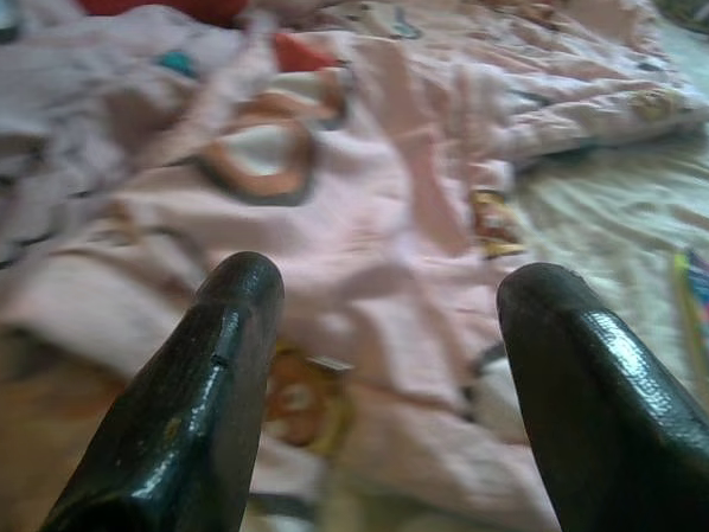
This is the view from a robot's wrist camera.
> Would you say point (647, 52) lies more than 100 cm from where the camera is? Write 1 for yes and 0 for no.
0
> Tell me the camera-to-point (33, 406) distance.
19.2 cm
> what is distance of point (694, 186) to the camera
48.1 cm
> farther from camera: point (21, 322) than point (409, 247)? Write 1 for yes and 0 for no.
0
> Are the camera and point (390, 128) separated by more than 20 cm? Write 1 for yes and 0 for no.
1
